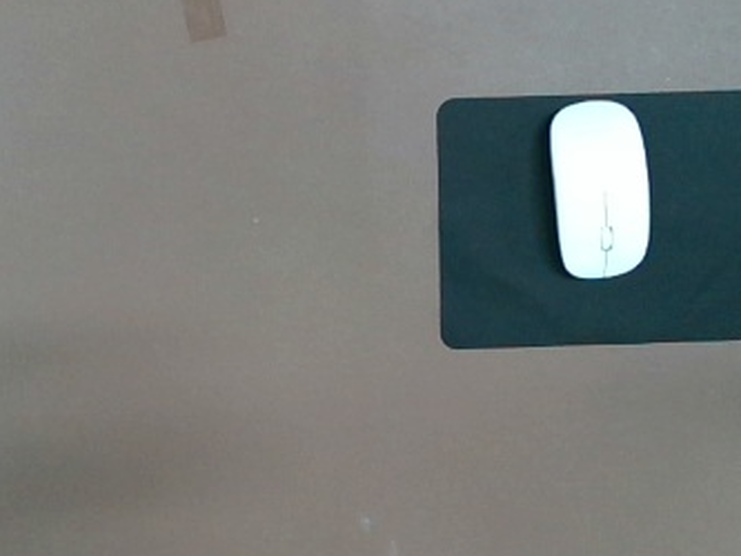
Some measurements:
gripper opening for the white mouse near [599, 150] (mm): 59
